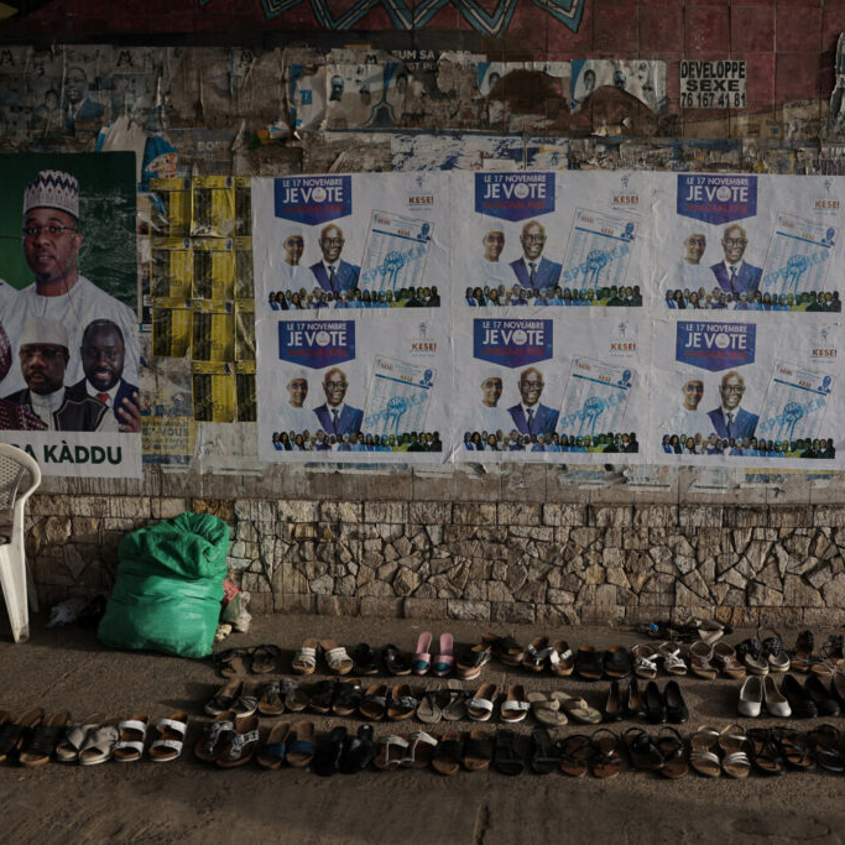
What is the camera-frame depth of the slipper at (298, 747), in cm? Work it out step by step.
Edges: (308, 721), (295, 767)
Actual size across the line of sight ≈ 23.6 cm
Size in pixels = √((308 − 295)² + (767 − 721)²) = 48 px
Focal length ≈ 710 px
Depth = focal length × actual size / size in pixels = 710 × 23.6 / 48 = 349.1 cm
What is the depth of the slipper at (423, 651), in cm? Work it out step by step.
Edges: (424, 631), (420, 675)
Actual size across the line of sight ≈ 26.6 cm
Size in pixels = √((424 − 420)² + (675 − 631)²) = 44 px
Depth = focal length × actual size / size in pixels = 710 × 26.6 / 44 = 429.2 cm
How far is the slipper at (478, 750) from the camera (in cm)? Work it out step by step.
Edges: (477, 729), (477, 771)
Actual size across the line of sight ≈ 20.6 cm
Size in pixels = 771 − 729 = 42 px
Depth = focal length × actual size / size in pixels = 710 × 20.6 / 42 = 348.2 cm
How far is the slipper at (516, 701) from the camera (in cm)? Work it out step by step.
Edges: (514, 684), (514, 723)
Actual size across the line of sight ≈ 20.9 cm
Size in pixels = 723 − 684 = 39 px
Depth = focal length × actual size / size in pixels = 710 × 20.9 / 39 = 380.5 cm
